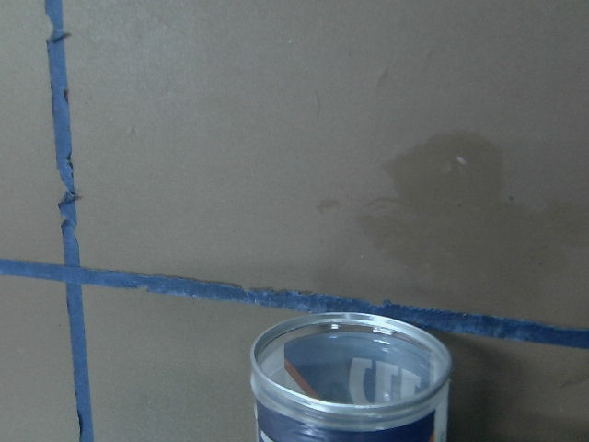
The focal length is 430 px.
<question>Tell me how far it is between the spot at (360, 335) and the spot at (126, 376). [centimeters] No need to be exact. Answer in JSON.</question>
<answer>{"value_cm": 14}</answer>
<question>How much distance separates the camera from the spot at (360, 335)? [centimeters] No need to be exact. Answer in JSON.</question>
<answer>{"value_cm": 20}</answer>
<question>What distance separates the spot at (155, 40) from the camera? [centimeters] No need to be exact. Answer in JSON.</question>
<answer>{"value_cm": 20}</answer>
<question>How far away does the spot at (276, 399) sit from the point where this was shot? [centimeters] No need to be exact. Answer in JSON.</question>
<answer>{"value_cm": 15}</answer>
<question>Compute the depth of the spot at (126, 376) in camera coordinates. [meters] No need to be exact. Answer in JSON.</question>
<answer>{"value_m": 0.25}</answer>
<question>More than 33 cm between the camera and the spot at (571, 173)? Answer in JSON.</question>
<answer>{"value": false}</answer>
